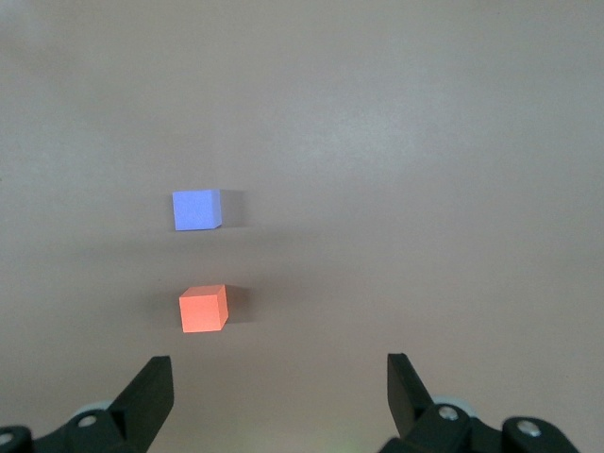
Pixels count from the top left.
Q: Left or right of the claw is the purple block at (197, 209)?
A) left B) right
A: A
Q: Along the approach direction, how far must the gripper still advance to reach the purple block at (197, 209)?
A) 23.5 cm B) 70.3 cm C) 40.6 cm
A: C
